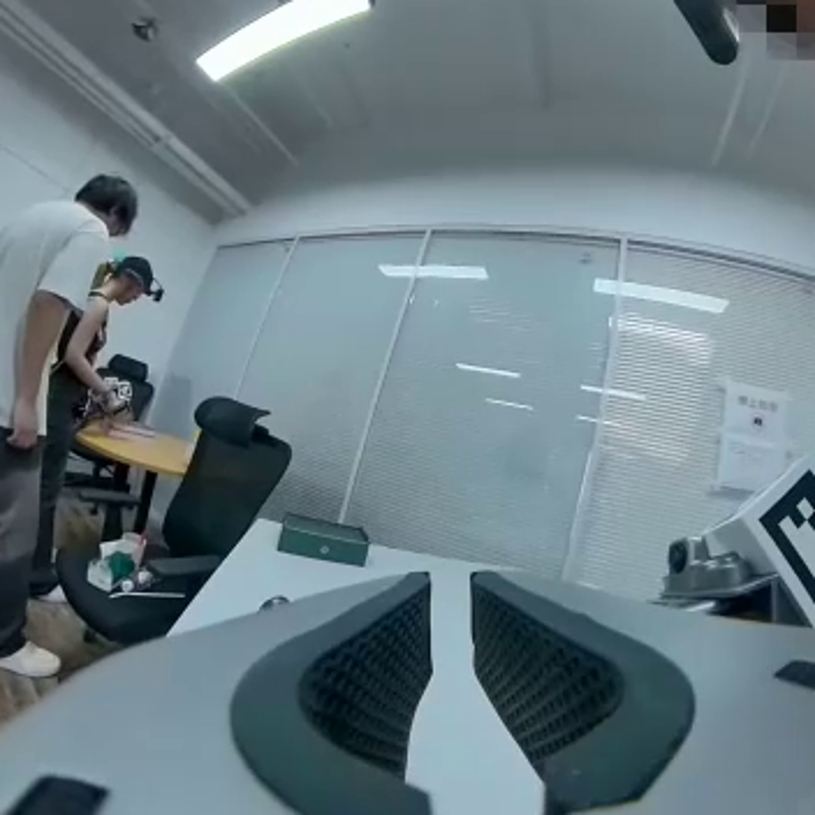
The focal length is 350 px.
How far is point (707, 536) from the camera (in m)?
0.18
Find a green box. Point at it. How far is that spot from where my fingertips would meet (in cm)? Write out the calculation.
Where the fingertips would meet: at (465, 564), depth ≈ 11.0 cm
Green box: at (306, 538), depth ≈ 82.8 cm
Ahead = object depth - fingertip depth = 82.8 - 11.0 = 71.8 cm
Right of the fingertips ≈ -35.2 cm
Down from the fingertips ≈ 29.1 cm
Distance = √(ahead² + right² + down²) = √(71.8² + (-35.2)² + 29.1²) = 85.1 cm
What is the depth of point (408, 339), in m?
1.75
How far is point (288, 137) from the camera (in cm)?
253.3
